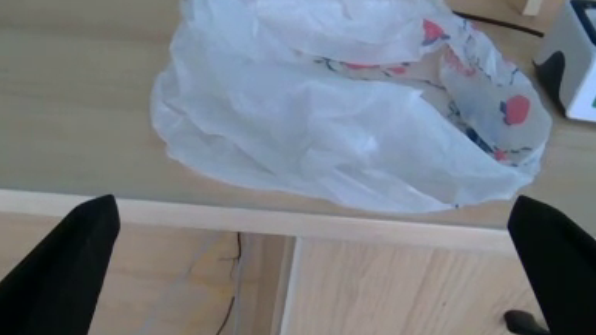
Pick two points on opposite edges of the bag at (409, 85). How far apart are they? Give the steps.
True size ≈ 27.1 cm
Edge pixels: (174, 41), (546, 112)
Size in pixels = √((546 - 174)² + (112 - 41)²) = 379 px
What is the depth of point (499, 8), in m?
0.640
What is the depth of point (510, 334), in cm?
40.7
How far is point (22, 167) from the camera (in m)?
0.325
